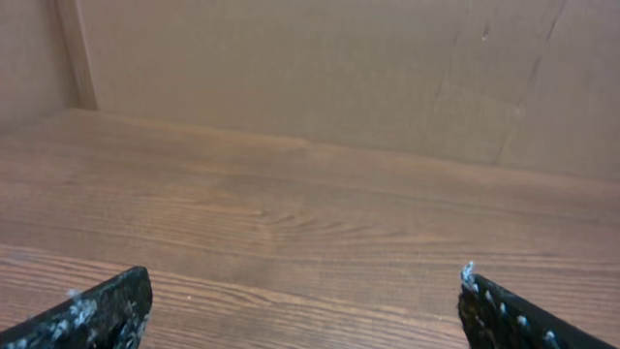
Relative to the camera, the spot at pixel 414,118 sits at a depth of 591 millimetres.
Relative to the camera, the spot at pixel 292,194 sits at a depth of 455 millimetres.
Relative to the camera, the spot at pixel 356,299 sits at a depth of 304 millimetres.
